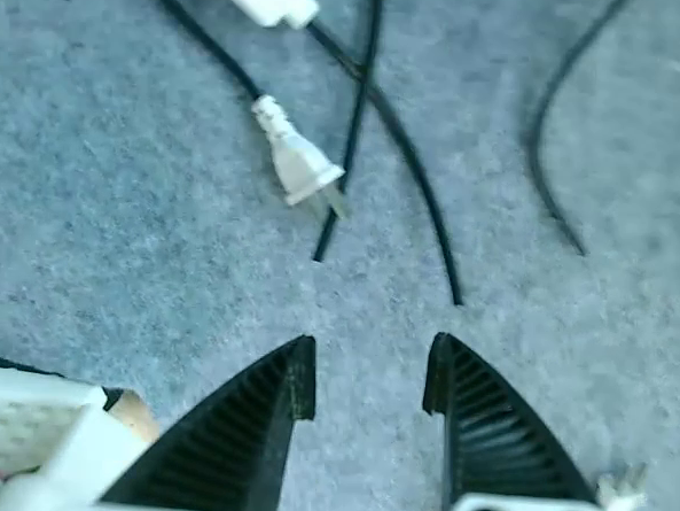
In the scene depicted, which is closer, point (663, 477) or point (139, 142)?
point (139, 142)

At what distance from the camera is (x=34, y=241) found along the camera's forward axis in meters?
0.199

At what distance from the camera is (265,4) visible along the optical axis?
175 mm

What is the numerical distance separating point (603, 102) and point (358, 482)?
0.207 metres

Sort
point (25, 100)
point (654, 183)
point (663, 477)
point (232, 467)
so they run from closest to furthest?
point (232, 467), point (25, 100), point (654, 183), point (663, 477)

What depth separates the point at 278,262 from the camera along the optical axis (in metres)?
0.215

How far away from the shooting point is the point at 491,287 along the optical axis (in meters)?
0.234

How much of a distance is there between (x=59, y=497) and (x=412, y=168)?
0.587 feet

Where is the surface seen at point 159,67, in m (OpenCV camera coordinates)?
(-0.064, -0.067, 0.189)

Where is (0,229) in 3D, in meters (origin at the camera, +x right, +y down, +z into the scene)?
(-0.125, -0.010, 0.196)

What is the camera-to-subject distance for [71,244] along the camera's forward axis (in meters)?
0.201

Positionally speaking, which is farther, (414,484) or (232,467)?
(414,484)

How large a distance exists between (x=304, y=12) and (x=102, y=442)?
0.585 ft

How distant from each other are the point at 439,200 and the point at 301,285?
0.069 metres

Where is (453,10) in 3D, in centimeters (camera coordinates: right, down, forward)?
(4.4, -9.4, 19.9)

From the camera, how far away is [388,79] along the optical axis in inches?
7.97

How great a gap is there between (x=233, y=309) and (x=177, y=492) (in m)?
0.138

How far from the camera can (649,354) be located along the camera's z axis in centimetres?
25.7

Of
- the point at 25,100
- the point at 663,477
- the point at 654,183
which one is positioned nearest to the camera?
the point at 25,100

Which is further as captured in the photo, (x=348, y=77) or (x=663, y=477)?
(x=663, y=477)

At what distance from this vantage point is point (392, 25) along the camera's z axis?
0.647 feet

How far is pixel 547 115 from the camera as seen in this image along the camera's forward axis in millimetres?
216

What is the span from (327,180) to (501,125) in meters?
0.078
